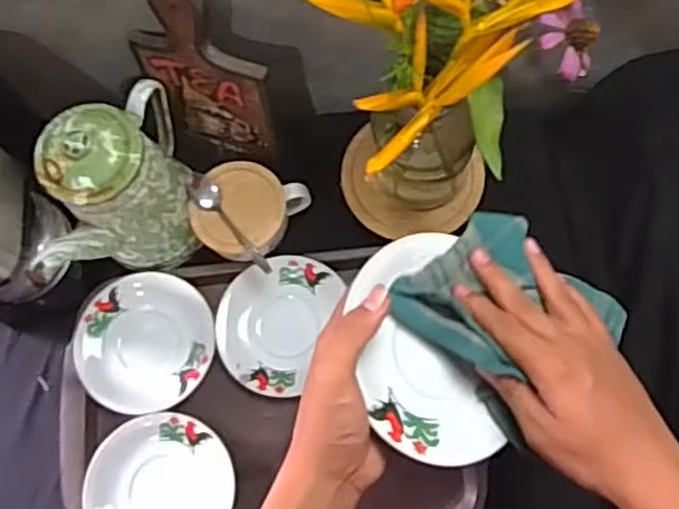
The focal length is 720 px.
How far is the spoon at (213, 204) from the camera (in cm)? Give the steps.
Edge pixels: (188, 187), (271, 271)
Real size across the view: about 12.1 cm
Apparent size = sqrt((271 - 188)^2 + (271 - 187)^2) = 118 px
Distance = focal length * real size / apparent size = 720 * 12.1 / 118 = 73.8 cm
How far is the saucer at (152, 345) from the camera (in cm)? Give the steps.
Edge pixels: (143, 272), (143, 415)
Real size across the view: about 14.9 cm
Apparent size = 415 - 272 = 143 px
Distance = focal length * real size / apparent size = 720 * 14.9 / 143 = 75.0 cm
